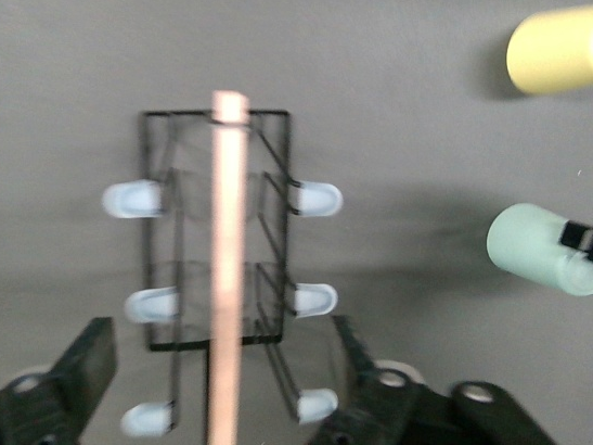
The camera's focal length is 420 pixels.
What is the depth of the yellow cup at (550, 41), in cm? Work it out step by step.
Actual size ≈ 7.4 cm
Edges: (547, 12), (556, 91)
Apparent size = √((556 - 547)² + (91 - 12)²) = 80 px
Depth = focal length × actual size / apparent size = 420 × 7.4 / 80 = 38.9 cm
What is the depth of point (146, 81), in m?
0.368
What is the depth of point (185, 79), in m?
0.372
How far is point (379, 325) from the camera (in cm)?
44.0
